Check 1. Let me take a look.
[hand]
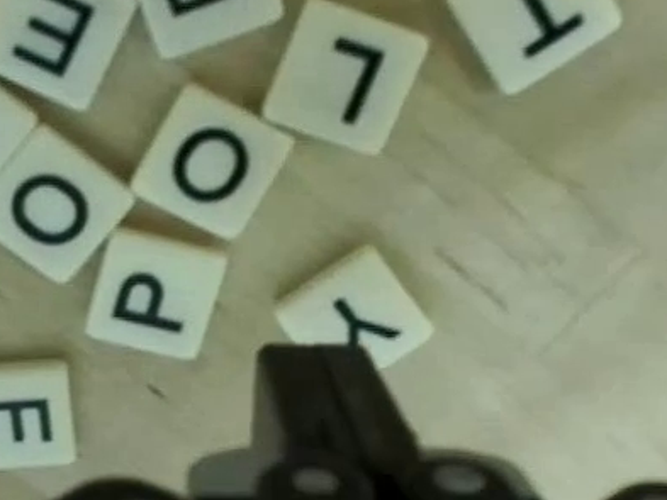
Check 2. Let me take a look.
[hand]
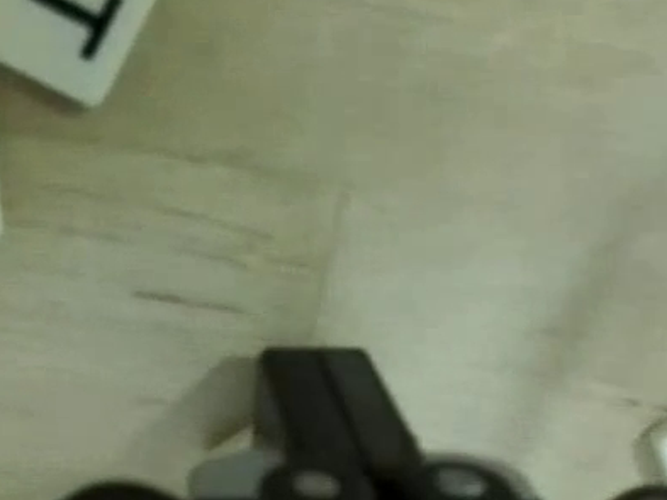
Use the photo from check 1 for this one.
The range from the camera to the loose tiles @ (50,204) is 7 inches.
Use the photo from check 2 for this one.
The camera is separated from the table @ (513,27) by 7 inches.
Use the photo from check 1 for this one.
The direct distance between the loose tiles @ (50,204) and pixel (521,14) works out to 3 inches.
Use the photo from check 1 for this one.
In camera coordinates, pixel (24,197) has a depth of 7 inches.
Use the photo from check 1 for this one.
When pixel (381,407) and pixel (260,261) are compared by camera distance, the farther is pixel (260,261).
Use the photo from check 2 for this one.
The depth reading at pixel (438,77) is 7 inches.
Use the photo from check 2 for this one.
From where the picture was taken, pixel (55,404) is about 7 inches away.
